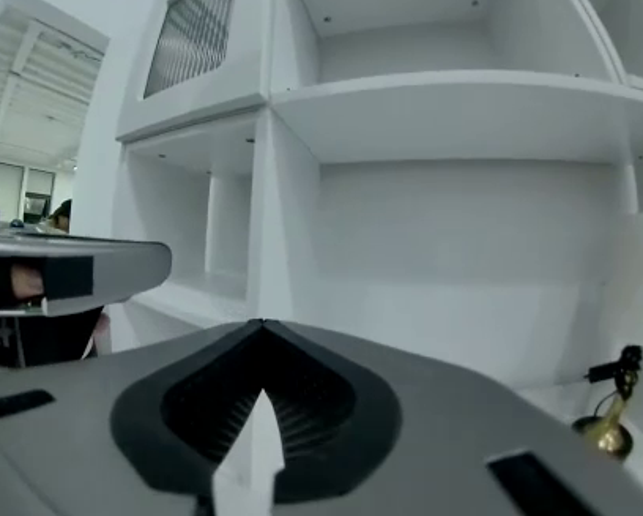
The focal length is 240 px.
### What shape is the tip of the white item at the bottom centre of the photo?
The tip of the white item is pointed.

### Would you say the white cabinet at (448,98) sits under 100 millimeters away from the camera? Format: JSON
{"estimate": false}

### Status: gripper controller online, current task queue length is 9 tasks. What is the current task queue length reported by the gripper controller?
The reported task queue length is 9 tasks.

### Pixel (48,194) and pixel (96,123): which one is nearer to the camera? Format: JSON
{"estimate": "pixel (96,123)"}

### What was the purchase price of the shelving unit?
The photo cannot show this.

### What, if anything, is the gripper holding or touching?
It is not clear whether the gripper is holding anything, although a thin white piece is visible at its front.

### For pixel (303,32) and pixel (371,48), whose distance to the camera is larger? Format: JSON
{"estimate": "pixel (371,48)"}

